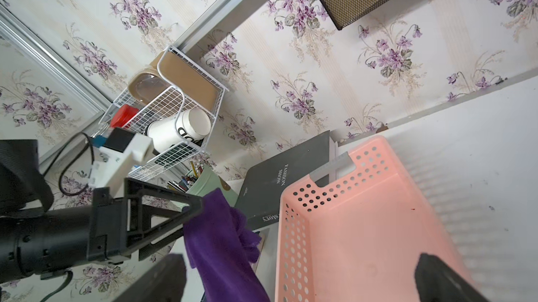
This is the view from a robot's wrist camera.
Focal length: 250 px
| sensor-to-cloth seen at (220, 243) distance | 29.8 cm |
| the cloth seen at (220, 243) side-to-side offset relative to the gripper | left by 9.5 cm |
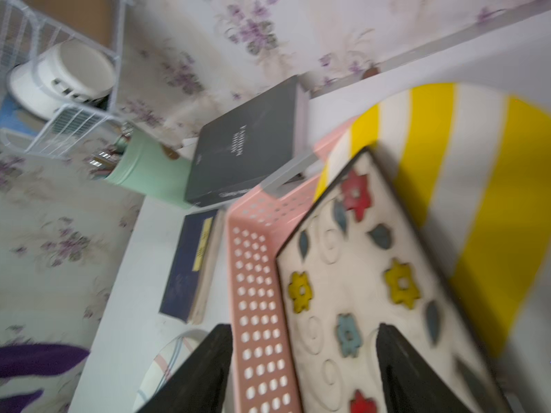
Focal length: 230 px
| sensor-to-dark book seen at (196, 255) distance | 43.6 cm |
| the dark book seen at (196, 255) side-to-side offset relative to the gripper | left by 20.0 cm |
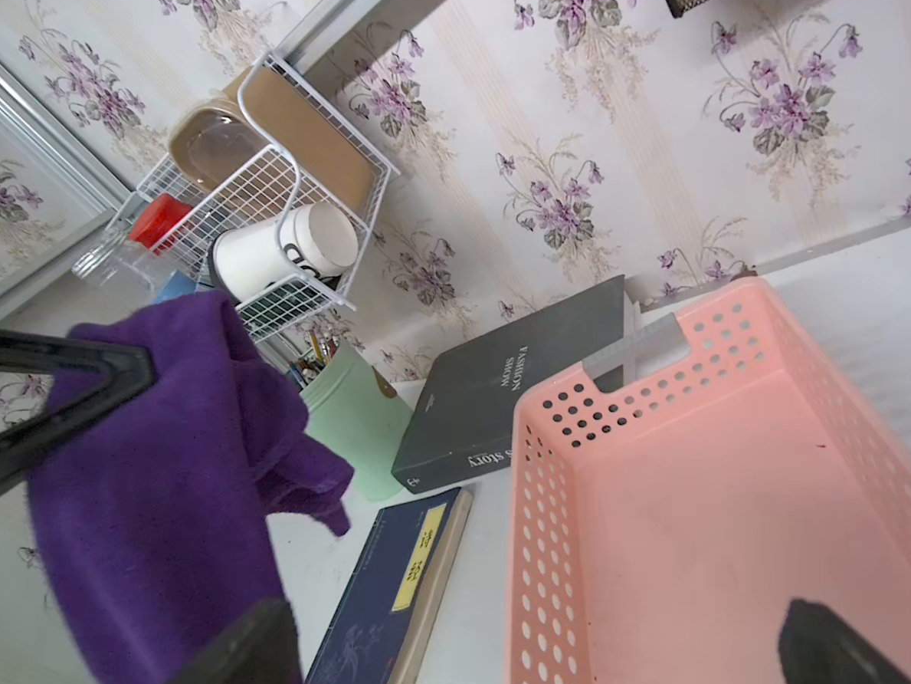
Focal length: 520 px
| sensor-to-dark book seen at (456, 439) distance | 52.6 cm |
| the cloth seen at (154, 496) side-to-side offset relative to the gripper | left by 14.4 cm |
